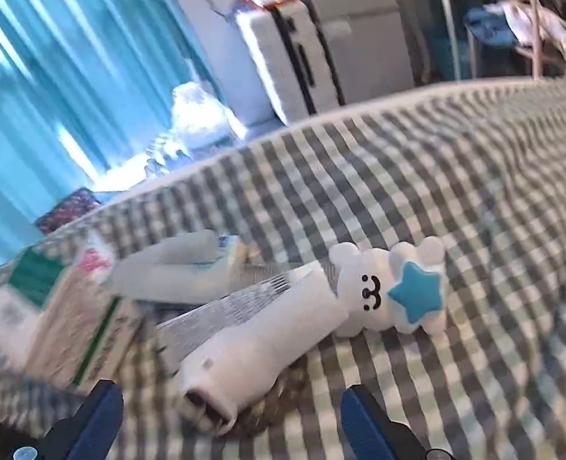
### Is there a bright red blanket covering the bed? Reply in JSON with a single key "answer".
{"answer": "no"}

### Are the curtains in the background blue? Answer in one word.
Yes

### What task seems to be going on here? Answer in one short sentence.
A gripper seems to be reaching toward a pile of small items on a checkered cloth.

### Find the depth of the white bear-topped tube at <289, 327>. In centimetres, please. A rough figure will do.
About 17cm

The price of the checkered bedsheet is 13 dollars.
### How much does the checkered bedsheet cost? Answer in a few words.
13 dollars

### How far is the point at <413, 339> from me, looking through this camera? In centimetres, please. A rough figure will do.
About 18cm

